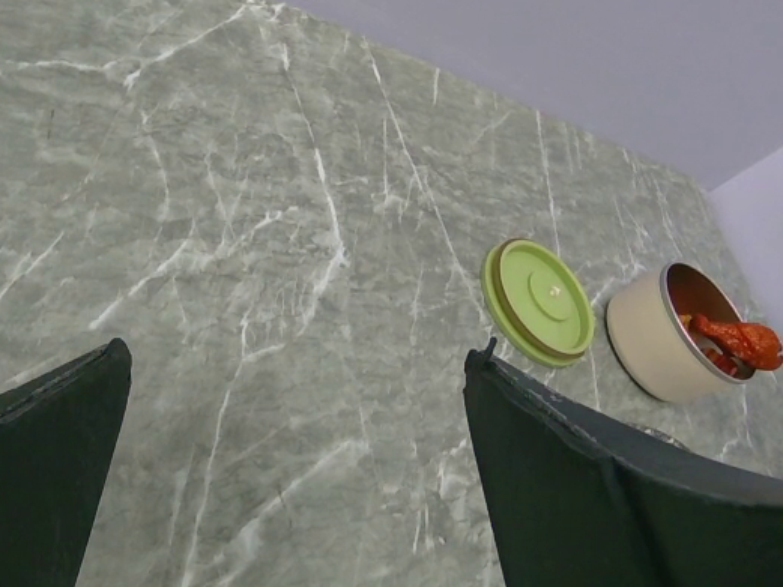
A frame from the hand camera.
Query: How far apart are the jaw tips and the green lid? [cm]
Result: 37.5 centimetres
